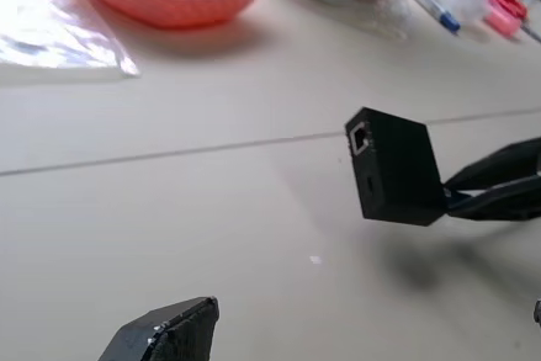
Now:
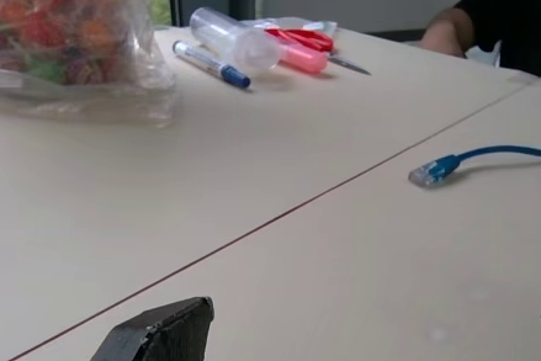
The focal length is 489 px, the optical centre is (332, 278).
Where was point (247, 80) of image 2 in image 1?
[457, 27]
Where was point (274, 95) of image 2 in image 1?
[471, 43]
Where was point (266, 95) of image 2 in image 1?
[467, 42]
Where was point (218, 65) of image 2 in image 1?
[439, 9]
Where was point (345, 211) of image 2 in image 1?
[501, 129]
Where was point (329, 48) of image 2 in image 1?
[522, 16]
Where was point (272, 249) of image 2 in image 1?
[455, 134]
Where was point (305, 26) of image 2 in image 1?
out of view
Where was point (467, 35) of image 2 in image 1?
out of view
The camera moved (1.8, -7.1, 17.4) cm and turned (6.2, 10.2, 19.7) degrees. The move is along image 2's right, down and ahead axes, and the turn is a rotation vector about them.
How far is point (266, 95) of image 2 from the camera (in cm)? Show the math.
Same point in image 1: (467, 42)
Lens distortion: small
With the camera's turn undone = (467, 42) rotated by (-6.2, -10.2, -19.7) degrees = (302, 92)
Shift in x = 302 − 266 = 36 px
Pixels from centre = 302 − 332 = -30 px
Depth = (focal length × move right − pixels from centre × move ahead) ÷ shift = (489 × 1.8 − (-30) × 17.4) ÷ 36 = (880.2 − (-522)) ÷ 36 = 1402.2 ÷ 36 = 39.0 cm
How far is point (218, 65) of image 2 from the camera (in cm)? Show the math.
Same point in image 1: (439, 9)
Lens distortion: small
With the camera's turn undone = (439, 9) rotated by (-6.2, -10.2, -19.7) degrees = (267, 71)
Shift in x = 267 − 218 = 49 px
Pixels from centre = 267 − 332 = -65 px
Depth = (focal length × move right − pixels from centre × move ahead) ÷ shift = (489 × 1.8 − (-65) × 17.4) ÷ 49 = (880.2 − (-1131)) ÷ 49 = 2011.2 ÷ 49 = 41.0 cm
